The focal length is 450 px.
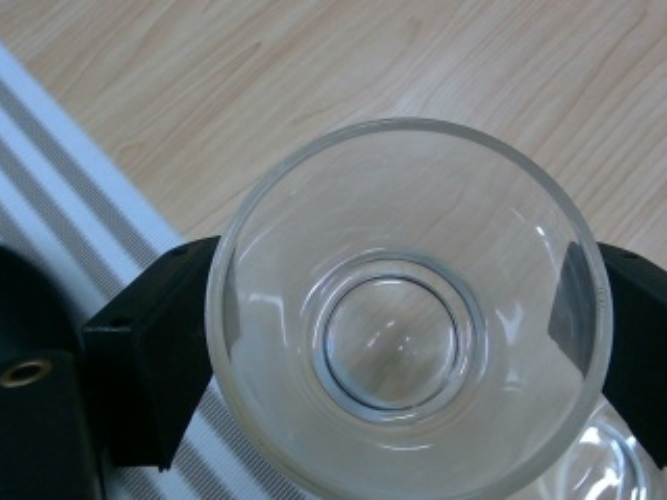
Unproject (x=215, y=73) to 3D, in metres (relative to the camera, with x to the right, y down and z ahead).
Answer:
(-0.070, -0.105, 0.272)

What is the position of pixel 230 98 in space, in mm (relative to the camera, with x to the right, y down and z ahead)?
(-60, -88, 265)

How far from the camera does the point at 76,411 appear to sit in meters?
0.059

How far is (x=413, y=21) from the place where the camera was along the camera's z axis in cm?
26.6

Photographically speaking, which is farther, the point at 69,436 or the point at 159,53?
the point at 159,53

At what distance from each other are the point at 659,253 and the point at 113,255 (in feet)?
0.897

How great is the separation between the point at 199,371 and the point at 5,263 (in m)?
0.188

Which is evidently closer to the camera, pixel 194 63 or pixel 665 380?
pixel 665 380

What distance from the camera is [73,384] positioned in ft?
0.210

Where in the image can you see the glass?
[403,313]

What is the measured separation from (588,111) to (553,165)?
0.039m

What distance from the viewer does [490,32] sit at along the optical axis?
0.844 feet

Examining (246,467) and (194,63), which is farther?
(194,63)

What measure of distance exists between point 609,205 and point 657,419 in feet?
0.572

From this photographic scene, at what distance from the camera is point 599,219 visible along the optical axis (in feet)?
0.710

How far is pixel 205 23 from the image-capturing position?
0.935 ft

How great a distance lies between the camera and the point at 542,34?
0.253 metres

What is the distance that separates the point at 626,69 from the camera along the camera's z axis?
0.240 m
